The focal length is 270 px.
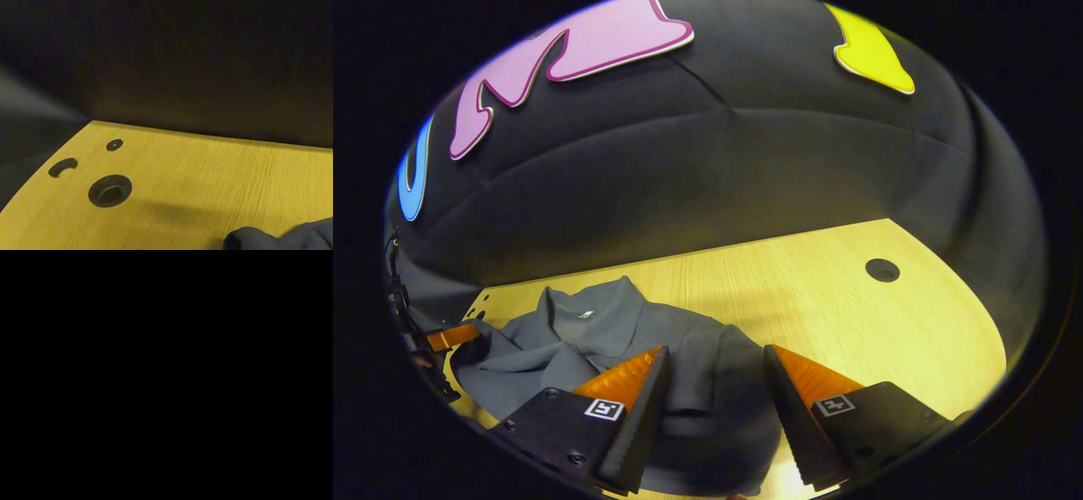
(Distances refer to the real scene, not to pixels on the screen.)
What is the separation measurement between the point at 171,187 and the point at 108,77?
0.557 ft

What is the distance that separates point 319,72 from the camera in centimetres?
20.6

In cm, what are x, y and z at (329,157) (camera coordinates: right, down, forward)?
(19.5, 4.5, 27.7)

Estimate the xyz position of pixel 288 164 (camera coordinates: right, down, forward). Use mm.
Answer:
(140, 54, 285)

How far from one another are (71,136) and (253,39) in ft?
1.159

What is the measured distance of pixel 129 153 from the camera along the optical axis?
0.372 m

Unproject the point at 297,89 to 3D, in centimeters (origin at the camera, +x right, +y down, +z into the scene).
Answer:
(12.3, -4.1, 23.4)

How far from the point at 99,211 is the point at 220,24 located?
0.815ft

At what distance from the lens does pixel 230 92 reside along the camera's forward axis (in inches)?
10.88

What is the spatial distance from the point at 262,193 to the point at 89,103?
298 mm

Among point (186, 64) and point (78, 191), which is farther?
point (78, 191)

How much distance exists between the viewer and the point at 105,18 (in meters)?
0.259

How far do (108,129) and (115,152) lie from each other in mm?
70

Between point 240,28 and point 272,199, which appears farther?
point 272,199

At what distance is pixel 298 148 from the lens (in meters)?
0.304

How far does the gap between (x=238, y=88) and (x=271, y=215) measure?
15.0cm

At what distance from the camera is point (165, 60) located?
10.82 inches

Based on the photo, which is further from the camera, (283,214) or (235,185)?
(235,185)

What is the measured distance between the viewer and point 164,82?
305mm

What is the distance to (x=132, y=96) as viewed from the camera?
13.88 inches

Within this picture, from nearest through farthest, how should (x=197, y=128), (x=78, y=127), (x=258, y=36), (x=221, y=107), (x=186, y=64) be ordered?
(x=258, y=36) → (x=186, y=64) → (x=221, y=107) → (x=197, y=128) → (x=78, y=127)

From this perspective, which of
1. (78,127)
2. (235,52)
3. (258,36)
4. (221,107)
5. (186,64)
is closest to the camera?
(258,36)

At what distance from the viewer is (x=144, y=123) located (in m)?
0.401
